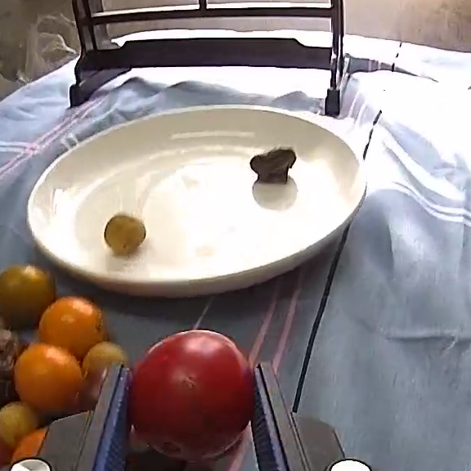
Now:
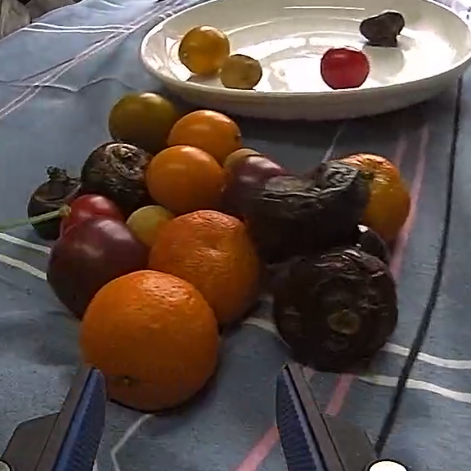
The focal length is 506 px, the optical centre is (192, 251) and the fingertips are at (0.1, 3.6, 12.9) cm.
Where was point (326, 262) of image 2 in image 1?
out of view
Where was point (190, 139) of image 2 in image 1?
[56, 332]
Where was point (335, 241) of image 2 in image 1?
out of view
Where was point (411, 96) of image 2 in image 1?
[282, 268]
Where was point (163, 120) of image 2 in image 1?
[39, 299]
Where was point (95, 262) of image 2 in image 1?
out of view
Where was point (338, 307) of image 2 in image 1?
out of view
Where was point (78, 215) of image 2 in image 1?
out of view
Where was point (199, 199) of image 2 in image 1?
[57, 401]
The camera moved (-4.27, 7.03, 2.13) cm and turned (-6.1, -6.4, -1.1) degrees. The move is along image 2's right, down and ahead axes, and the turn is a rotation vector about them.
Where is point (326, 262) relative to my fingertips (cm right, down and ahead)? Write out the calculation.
Same point in image 1: out of view, so can't triangulate
Estimated depth ≈ 15.8 cm
Right of the camera = (x - centre x) * depth / focal length = (326 - 192) * 15.8 / 506 = 4.2 cm
Down from the camera = (y - centre y) * depth / focal length = (262 - 251) * 15.8 / 506 = 0.3 cm
From the fingertips = (right, down, depth) - fingertips = (4.2, 0.3, 15.8) - (0.1, 3.6, 12.9) = (4.1, -3.3, 2.9) cm
Between the fingers? no
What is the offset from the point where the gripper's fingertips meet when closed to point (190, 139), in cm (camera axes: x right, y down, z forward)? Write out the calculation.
Same point in image 1: (56, 332)
Lens distortion: small
Without the rotation = (56, 332) rotated by (6.1, 6.4, 1.1) degrees = (115, 274)
Disparity in y = 274 - 139 = 135 px
Pixels from centre = 274 - 251 = 23 px
Depth = (focal length * move down - pixels from centre * move ahead) / disparity = (506 * 7.03 - 23 * 2.13) / 135 = (3557.18 - 48.99) / 135 = 3508.19 / 135 = 26.0 cm
Right of the camera = (x - centre x) * depth / focal length = (190 - 192) * 26.0 / 506 = -0.1 cm
Down from the camera = (y - centre y) * depth / focal length = (139 - 251) * 26.0 / 506 = -5.8 cm
From the fingertips = (right, down, depth) - fingertips = (-0.1, -5.8, 26.0) - (0.1, 3.6, 12.9) = (-0.2, -9.4, 13.1) cm
Between the fingers? no
